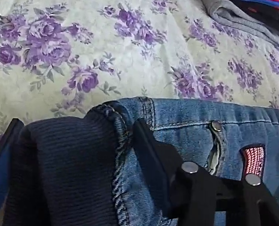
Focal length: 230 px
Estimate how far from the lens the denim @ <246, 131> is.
0.177 meters
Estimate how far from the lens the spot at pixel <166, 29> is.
0.226 meters
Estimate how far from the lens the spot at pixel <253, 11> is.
0.300 meters
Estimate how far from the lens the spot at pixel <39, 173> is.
0.093 meters
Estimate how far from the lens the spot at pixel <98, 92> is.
0.153 meters
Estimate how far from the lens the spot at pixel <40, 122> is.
0.102 meters
